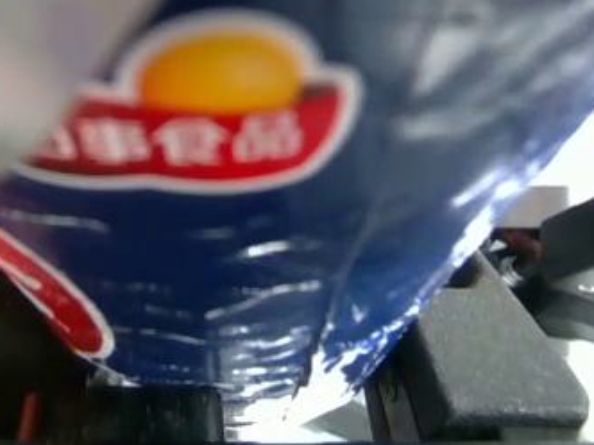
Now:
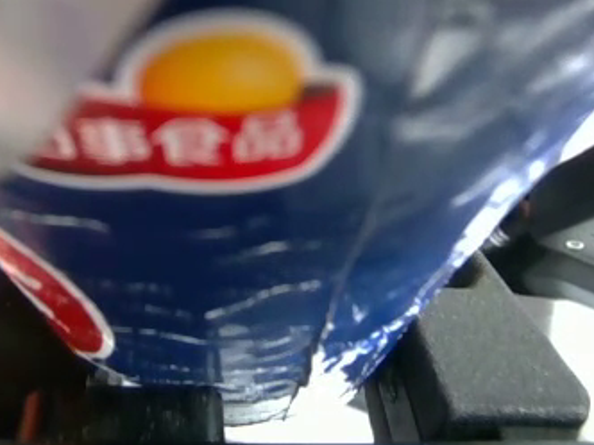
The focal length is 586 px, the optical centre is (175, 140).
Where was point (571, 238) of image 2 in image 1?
[583, 282]
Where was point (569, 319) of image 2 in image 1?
[584, 354]
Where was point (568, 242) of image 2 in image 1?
[580, 285]
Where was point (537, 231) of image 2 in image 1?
[549, 273]
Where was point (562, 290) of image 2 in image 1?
[577, 330]
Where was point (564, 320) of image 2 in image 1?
[579, 360]
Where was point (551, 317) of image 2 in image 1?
[566, 357]
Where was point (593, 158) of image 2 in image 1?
out of view
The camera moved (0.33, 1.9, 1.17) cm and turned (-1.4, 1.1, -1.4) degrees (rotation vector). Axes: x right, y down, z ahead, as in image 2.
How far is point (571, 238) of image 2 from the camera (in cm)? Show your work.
Same point in image 1: (583, 282)
Lens distortion: small
With the camera's turn undone = (583, 282) rotated by (1.4, -1.1, 1.4) degrees = (561, 275)
Parallax in y = 275 - 238 = 37 px
Pixels from centre = 275 - 140 = 135 px
Depth = (focal length * move down - pixels from centre * move ahead) / parallax = (586 * 1.9 - 135 * 1.17) / 37 = (1113.4 - 157.95) / 37 = 955.45 / 37 = 25.8 cm
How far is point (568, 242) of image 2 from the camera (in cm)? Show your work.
Same point in image 1: (580, 285)
Lens distortion: small
With the camera's turn undone = (580, 285) rotated by (1.4, -1.1, 1.4) degrees = (558, 278)
Parallax in y = 278 - 242 = 36 px
Pixels from centre = 278 - 140 = 138 px
Depth = (focal length * move down - pixels from centre * move ahead) / parallax = (586 * 1.9 - 138 * 1.17) / 36 = (1113.4 - 161.46) / 36 = 951.94 / 36 = 26.4 cm
